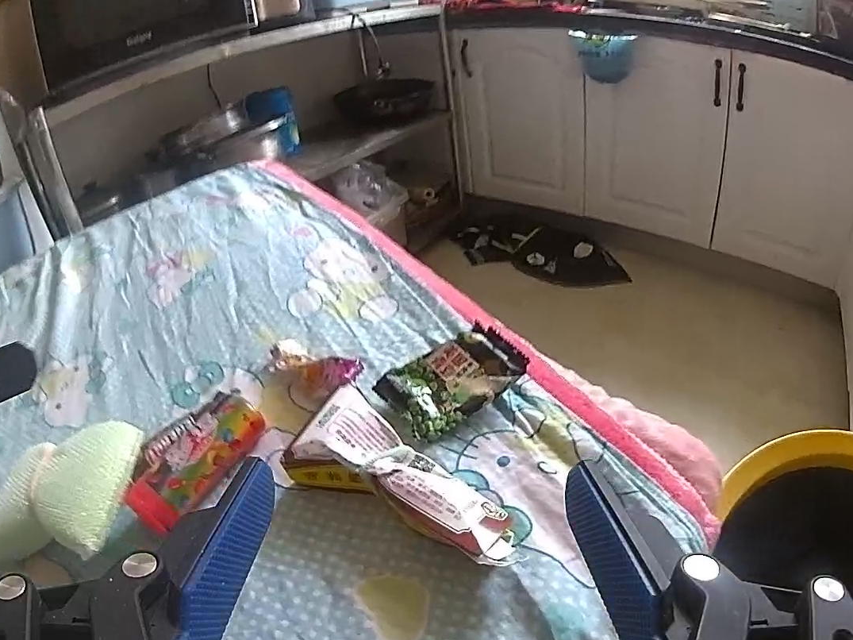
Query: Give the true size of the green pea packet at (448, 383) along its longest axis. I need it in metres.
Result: About 0.073m
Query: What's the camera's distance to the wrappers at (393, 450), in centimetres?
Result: About 23.0cm
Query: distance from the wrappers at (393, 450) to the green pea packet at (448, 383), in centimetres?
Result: About 6.2cm
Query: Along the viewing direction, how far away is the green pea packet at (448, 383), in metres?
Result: About 0.277m
